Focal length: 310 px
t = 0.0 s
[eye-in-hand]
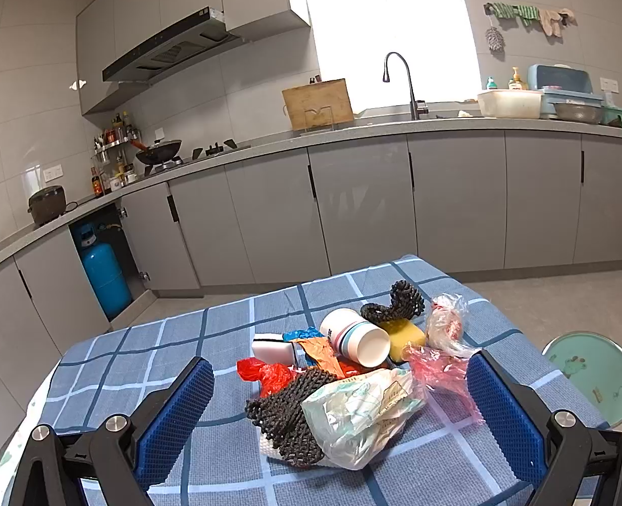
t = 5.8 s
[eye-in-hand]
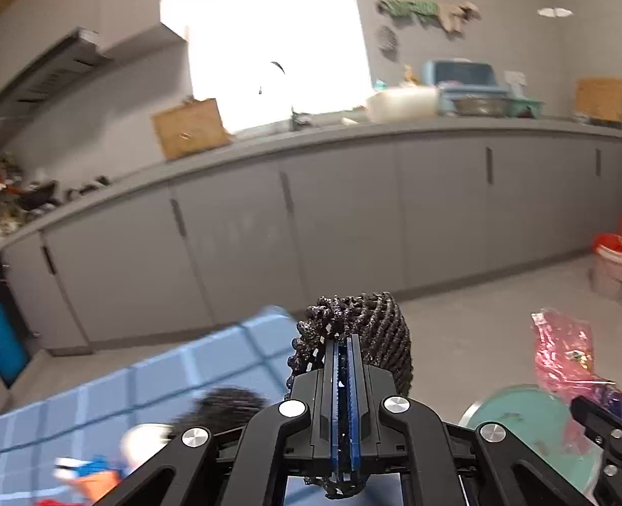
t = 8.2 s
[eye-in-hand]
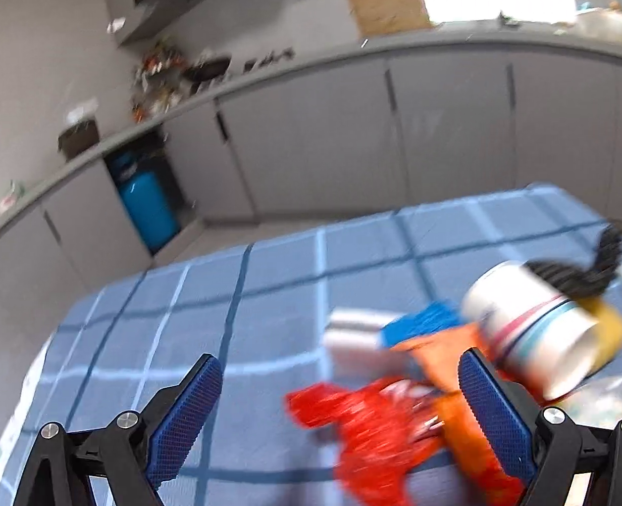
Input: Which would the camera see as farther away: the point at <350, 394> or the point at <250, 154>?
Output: Probably the point at <250, 154>.
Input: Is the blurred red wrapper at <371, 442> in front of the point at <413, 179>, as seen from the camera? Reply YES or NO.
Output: YES
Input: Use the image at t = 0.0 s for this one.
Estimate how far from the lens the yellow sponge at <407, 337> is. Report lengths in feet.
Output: Somewhere near 1.3ft.
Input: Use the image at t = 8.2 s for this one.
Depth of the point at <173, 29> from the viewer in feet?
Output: 5.5ft.
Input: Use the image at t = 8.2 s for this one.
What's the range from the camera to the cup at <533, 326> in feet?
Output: 0.5ft from the camera.
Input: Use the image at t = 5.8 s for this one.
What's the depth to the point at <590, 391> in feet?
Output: 0.4ft.
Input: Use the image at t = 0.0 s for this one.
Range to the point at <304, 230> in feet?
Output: 4.8ft.
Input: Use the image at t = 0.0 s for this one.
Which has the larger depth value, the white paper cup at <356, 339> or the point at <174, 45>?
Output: Looks like the point at <174, 45>.
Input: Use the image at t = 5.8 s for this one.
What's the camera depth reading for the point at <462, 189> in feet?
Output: About 3.7ft.
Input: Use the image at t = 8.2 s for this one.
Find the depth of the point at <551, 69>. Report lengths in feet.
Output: Close to 2.2ft.
